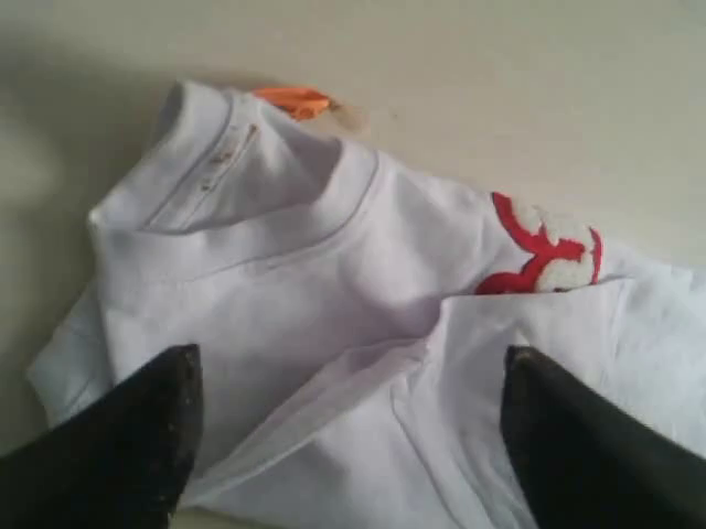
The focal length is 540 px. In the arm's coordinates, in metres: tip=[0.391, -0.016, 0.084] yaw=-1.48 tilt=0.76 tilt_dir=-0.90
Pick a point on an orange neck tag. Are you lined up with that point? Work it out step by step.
Orange neck tag: pixel (293, 101)
Where the gripper would land if lowered straight down: (183, 334)
Error right in the picture ~ 0.050 m
Error up in the picture ~ 0.095 m
Picture right, in the arm's axes = (cos(yaw), sin(yaw)) = (cos(-1.48), sin(-1.48)) = (0.091, -0.996)
Picture up, in the arm's axes = (-sin(yaw), cos(yaw)) = (0.996, 0.091)
Move = error right * picture right + error up * picture up = 0.050 * (0.091, -0.996) + 0.095 * (0.996, 0.091) = (0.099, -0.041) m
Goal = tip + move = (0.391, -0.016) + (0.099, -0.041) = (0.490, -0.057) m
Length of the move = sqrt(0.099**2 + (-0.041)**2) = 0.107 m
Lined up (within 0.02 m)? 0.107 >= 0.02, so no
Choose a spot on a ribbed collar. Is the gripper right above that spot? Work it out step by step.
Ribbed collar: pixel (254, 220)
Where the gripper would land if lowered straight down: (183, 334)
Error right in the picture ~ 0.029 m
Error up in the picture ~ 0.043 m
Picture right, in the arm's axes = (cos(yaw), sin(yaw)) = (cos(-1.48), sin(-1.48)) = (0.091, -0.996)
Picture up, in the arm's axes = (-sin(yaw), cos(yaw)) = (0.996, 0.091)
Move = error right * picture right + error up * picture up = 0.029 * (0.091, -0.996) + 0.043 * (0.996, 0.091) = (0.045, -0.025) m
Goal = tip + move = (0.391, -0.016) + (0.045, -0.025) = (0.436, -0.041) m
Length of the move = sqrt(0.045**2 + (-0.025)**2) = 0.051 m
Lined up (within 0.02 m)? 0.051 >= 0.02, so no
